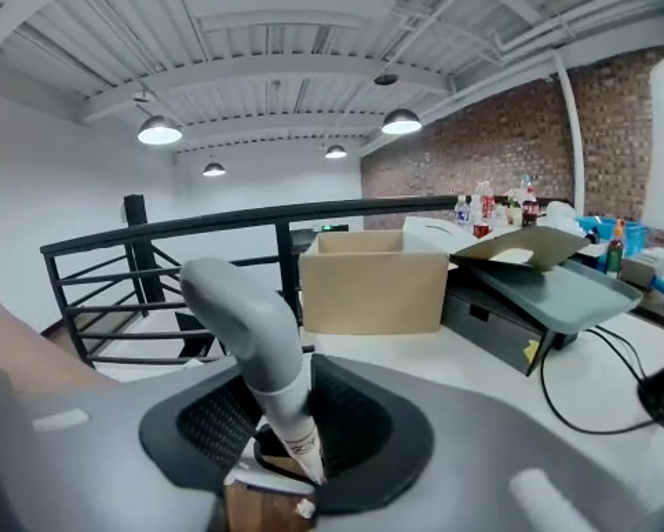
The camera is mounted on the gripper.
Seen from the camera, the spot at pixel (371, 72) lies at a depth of 2.1 metres.
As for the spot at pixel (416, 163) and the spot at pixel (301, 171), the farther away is the spot at pixel (301, 171).
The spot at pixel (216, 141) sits 4.2 metres from the camera.
